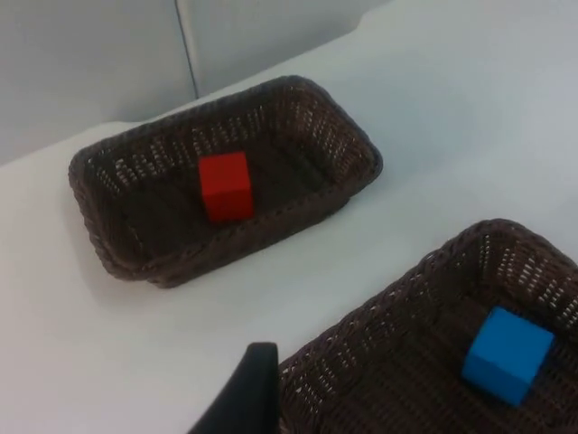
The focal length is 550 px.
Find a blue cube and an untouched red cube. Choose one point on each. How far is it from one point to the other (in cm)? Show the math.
Blue cube: at (507, 354), depth: about 43.4 cm
Untouched red cube: at (226, 183), depth: about 55.3 cm
Gap across the image: about 27.3 cm
Depth gap = 55.3 - 43.4 = 11.9 cm
Total distance = sqrt(gap across the image^2 + depth gap^2) = sqrt(27.3^2 + 11.9^2) = 29.8 cm
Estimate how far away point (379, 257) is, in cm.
57.4
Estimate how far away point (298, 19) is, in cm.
79.7
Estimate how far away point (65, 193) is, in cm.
65.1
